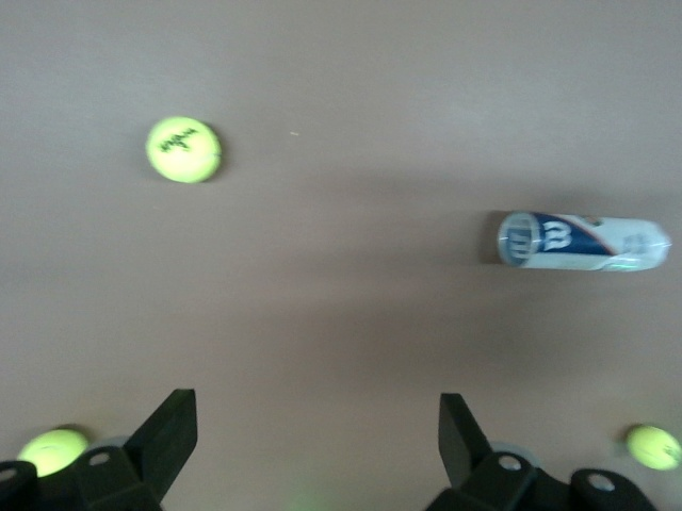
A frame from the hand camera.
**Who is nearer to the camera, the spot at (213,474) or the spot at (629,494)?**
The spot at (629,494)

